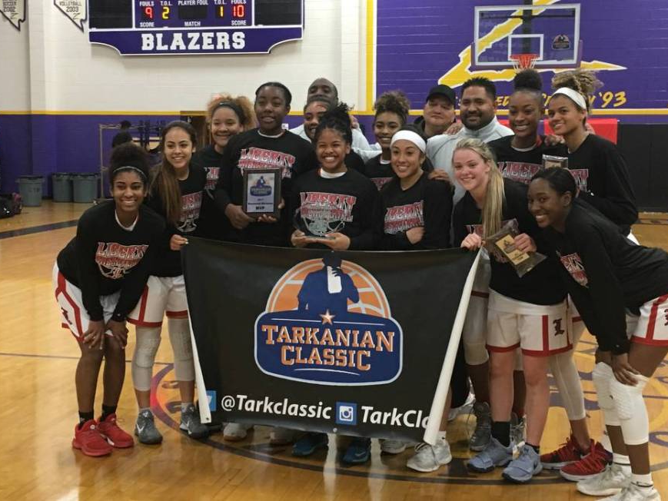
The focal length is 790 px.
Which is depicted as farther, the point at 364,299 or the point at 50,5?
the point at 50,5

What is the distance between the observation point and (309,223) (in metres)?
3.85

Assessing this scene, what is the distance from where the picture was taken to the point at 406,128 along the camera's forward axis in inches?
155

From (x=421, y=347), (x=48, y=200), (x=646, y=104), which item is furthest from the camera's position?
(x=48, y=200)

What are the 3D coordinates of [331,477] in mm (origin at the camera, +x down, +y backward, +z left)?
(1023, -3547, 10)

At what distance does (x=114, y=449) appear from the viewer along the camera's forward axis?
12.6 feet

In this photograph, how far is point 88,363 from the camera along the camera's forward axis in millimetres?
3856

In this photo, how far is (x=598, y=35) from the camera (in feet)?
47.3

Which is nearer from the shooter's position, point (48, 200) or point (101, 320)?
point (101, 320)

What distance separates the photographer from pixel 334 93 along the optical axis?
16.6ft

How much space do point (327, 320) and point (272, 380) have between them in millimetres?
396

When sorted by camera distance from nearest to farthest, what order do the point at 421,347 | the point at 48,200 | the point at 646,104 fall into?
the point at 421,347 < the point at 646,104 < the point at 48,200

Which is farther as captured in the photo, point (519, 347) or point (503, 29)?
point (503, 29)

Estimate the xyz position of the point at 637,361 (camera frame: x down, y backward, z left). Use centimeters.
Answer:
(45, -316, -122)

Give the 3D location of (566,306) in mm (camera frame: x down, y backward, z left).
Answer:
(254, -3579, -1062)

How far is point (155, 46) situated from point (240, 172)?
42.4 ft

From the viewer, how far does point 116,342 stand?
3.87 meters

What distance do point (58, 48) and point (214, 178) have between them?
45.9 ft

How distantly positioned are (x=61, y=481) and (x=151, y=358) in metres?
0.76

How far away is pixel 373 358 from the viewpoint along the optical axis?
3576 mm

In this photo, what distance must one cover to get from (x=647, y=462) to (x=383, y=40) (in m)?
12.9

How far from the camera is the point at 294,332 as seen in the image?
3.66m

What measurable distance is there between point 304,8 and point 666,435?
42.3 ft
